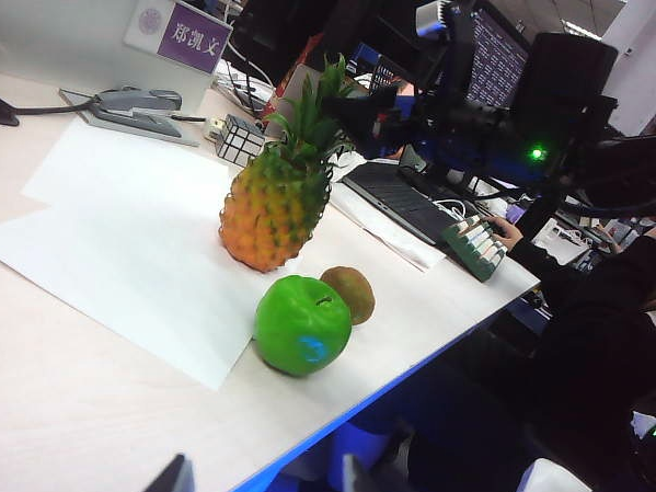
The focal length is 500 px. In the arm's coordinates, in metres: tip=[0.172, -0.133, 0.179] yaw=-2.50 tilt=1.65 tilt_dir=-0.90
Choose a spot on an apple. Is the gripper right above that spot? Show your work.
Apple: pixel (303, 318)
Where the gripper would land: below the image
Offset right in the image ≈ 0.050 m
Offset up in the image ≈ 0.261 m
Image right, in the arm's axes = (cos(yaw), sin(yaw)) = (cos(-2.50), sin(-2.50)) = (-0.801, -0.598)
Image up, in the arm's axes = (-sin(yaw), cos(yaw)) = (0.598, -0.801)
Move = offset right × image right + offset up × image up = 0.050 × (-0.801, -0.598) + 0.261 × (0.598, -0.801) = (0.116, -0.239) m
Target = tip + move = (0.172, -0.133) + (0.116, -0.239) = (0.288, -0.372) m
Length of the move = √(0.116² + (-0.239)²) = 0.266 m
Lined up (within 0.02 m)? 0.266 ≥ 0.02, so no
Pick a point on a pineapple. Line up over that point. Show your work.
Pineapple: pixel (277, 197)
Where the gripper would land: below the image
Offset right in the image ≈ 0.001 m
Offset up in the image ≈ 0.410 m
Image right, in the arm's axes = (cos(yaw), sin(yaw)) = (cos(-2.50), sin(-2.50)) = (-0.801, -0.598)
Image up, in the arm's axes = (-sin(yaw), cos(yaw)) = (0.598, -0.801)
Move = offset right × image right + offset up × image up = 0.001 × (-0.801, -0.598) + 0.410 × (0.598, -0.801) = (0.244, -0.329) m
Target = tip + move = (0.172, -0.133) + (0.244, -0.329) = (0.416, -0.462) m
Length of the move = √(0.244² + (-0.329)²) = 0.410 m
Lined up before the move (within 0.02 m)? 0.410 ≥ 0.02, so no
